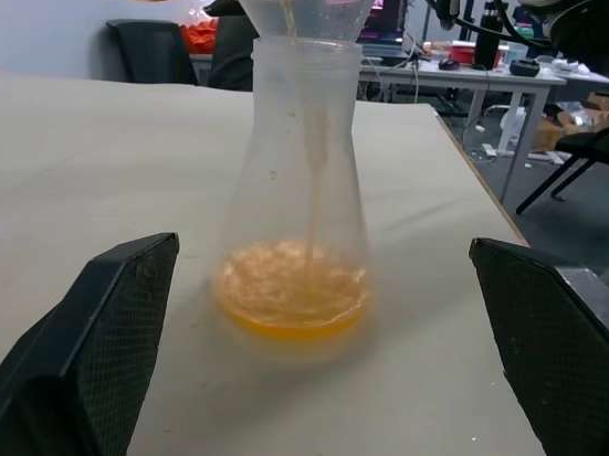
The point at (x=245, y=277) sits 9.2in from the camera.
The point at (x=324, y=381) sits 7.6in from the camera.
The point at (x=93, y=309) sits 2.5in from the camera.
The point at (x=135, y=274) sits 2.9in from the camera.
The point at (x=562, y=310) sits 2.8in from the camera.
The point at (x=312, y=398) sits 7.3in from the camera.
